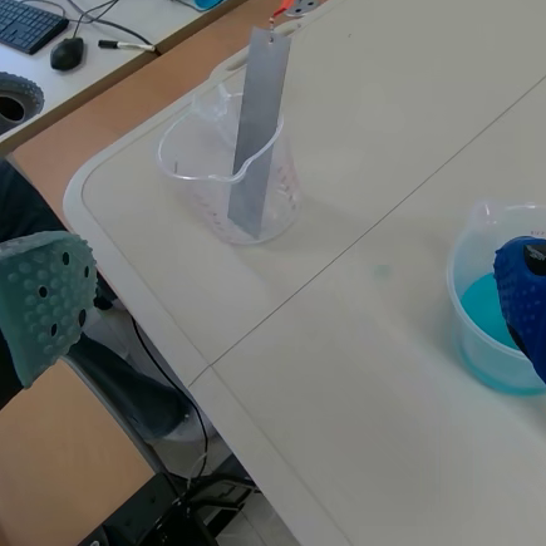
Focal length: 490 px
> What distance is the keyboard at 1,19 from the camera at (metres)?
1.113 m.
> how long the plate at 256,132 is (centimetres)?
14.2 cm.
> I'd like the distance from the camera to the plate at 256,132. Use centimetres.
36.6 cm.
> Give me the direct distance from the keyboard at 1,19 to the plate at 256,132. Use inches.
44.1 in.
